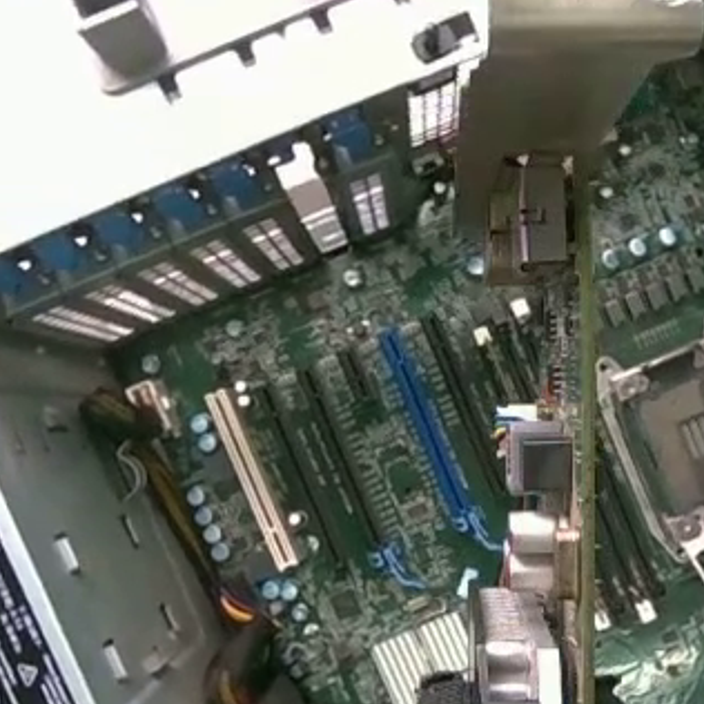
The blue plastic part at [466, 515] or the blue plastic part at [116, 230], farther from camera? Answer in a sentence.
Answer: The farther one is the blue plastic part at [466, 515].
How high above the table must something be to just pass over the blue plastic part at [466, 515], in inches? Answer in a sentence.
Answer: Its top is 1.4 in up.
